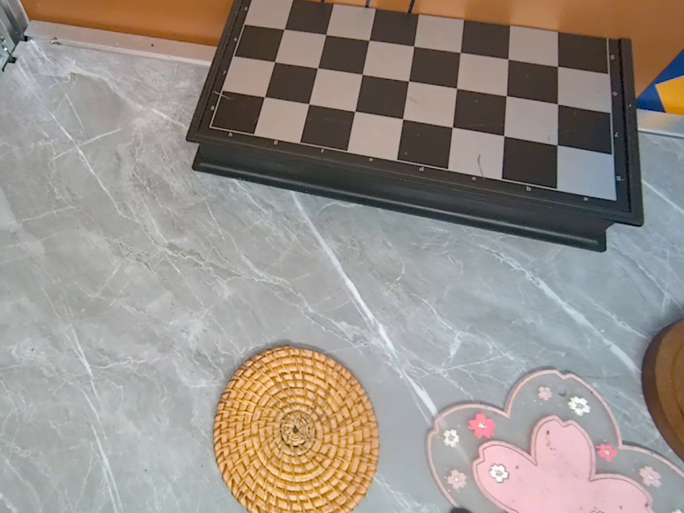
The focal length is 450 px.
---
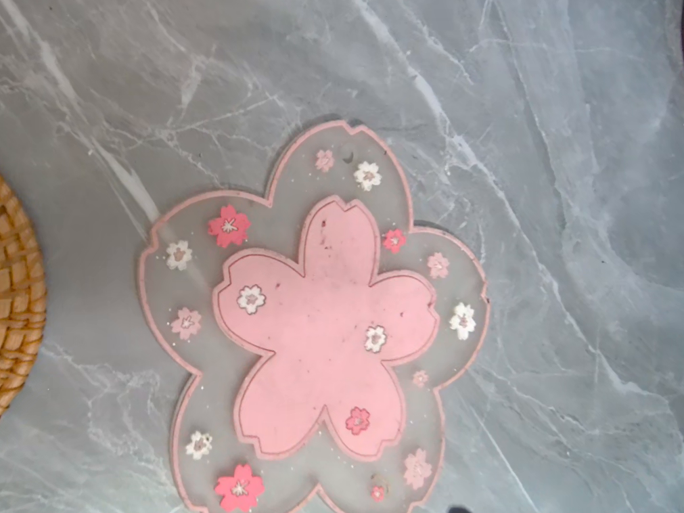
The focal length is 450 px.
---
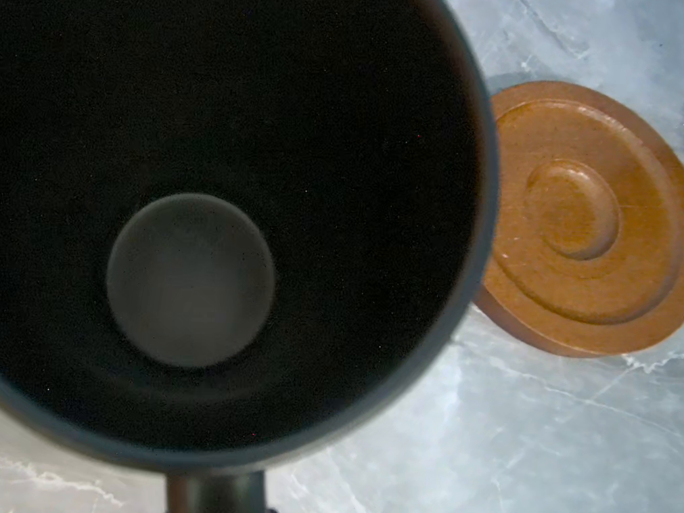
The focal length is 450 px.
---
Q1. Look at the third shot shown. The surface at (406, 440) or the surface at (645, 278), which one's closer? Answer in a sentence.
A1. That's the surface at (406, 440).

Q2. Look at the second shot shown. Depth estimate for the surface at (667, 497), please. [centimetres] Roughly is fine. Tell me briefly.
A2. Depth: 29 centimeters.

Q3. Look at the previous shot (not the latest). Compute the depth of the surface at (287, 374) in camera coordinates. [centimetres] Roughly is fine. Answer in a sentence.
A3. The depth is 18 centimeters.

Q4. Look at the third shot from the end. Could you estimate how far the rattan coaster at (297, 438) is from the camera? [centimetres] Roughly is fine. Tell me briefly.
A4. Roughly 30 centimeters from the viewpoint.

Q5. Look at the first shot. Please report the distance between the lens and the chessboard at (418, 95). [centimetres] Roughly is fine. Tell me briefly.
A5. Looks like 38 centimeters.

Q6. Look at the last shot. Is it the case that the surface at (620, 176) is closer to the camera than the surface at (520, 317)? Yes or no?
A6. no

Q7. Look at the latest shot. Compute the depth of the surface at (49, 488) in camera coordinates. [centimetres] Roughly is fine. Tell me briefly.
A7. Depth: 13 centimeters.

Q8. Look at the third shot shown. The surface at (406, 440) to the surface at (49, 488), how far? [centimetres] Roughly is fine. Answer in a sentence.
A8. The distance is about 12 centimeters.

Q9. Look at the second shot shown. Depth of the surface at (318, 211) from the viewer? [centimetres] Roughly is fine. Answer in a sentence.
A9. I'd say 19 centimeters.

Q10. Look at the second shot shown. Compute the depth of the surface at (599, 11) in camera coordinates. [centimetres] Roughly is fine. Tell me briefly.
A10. Looks like 28 centimeters.

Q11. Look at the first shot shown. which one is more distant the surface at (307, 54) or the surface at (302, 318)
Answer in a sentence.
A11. The surface at (307, 54) is further away.

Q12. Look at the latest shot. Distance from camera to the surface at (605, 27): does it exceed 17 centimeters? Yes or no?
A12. yes

